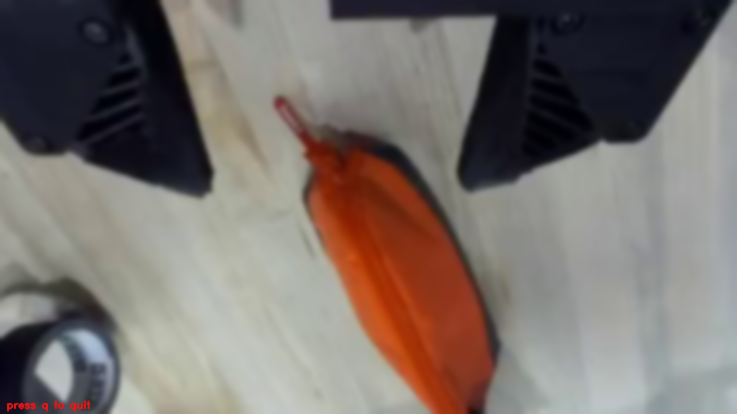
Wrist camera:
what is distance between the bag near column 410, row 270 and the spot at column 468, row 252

Roughly 0.100m in a straight line.

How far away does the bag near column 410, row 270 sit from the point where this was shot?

Close to 0.325m.

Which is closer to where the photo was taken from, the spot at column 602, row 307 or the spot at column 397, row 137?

Closer: the spot at column 397, row 137

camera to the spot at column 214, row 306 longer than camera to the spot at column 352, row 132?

yes

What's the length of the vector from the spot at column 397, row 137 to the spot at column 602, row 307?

About 0.220m, straight-line.

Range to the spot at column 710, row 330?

Close to 0.445m.

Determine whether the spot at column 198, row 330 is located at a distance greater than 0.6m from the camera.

no

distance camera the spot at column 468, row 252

Its depth is about 0.412m.

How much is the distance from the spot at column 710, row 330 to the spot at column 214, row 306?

0.402m

